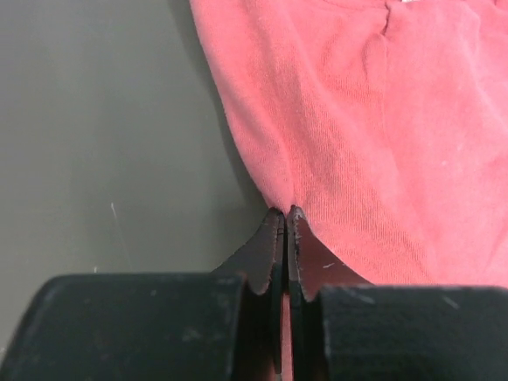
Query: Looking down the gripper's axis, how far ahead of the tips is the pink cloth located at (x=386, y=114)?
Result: Estimated 42 mm.
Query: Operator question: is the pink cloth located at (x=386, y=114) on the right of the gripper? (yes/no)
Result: yes
